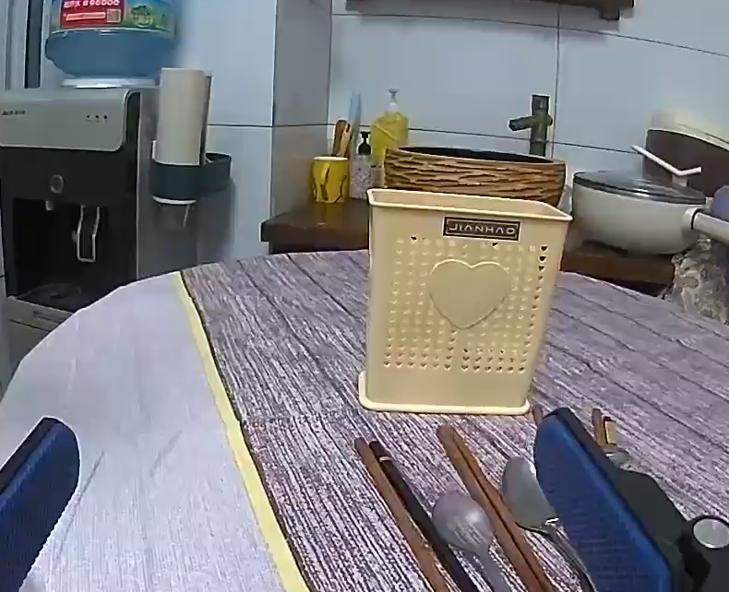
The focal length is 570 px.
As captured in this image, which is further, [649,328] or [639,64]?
[639,64]

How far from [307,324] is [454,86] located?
1002 mm

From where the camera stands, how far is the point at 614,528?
79 mm

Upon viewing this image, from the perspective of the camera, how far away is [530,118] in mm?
1236

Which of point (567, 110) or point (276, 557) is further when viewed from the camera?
point (567, 110)

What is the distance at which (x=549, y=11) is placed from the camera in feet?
4.09

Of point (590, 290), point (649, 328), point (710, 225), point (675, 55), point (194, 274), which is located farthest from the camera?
point (675, 55)

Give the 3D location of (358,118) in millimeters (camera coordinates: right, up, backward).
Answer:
(-11, 453, -1401)

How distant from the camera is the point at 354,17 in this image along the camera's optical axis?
134.2 cm

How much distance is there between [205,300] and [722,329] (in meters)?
0.63

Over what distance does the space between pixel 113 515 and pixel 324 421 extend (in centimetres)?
16.6

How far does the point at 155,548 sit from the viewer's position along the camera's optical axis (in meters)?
0.25

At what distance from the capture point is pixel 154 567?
0.788 feet

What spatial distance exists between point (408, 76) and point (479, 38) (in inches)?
8.27

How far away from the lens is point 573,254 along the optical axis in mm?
970

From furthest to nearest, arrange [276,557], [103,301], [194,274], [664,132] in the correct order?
1. [664,132]
2. [194,274]
3. [103,301]
4. [276,557]

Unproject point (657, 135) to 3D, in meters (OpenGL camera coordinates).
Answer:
(0.681, 0.352, -1.138)

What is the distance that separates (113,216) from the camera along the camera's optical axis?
891 millimetres

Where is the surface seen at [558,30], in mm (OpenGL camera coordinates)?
(506, 653, -1257)

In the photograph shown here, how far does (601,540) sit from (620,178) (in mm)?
1097

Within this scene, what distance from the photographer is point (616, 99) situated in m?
1.28

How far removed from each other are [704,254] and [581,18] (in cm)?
69.2
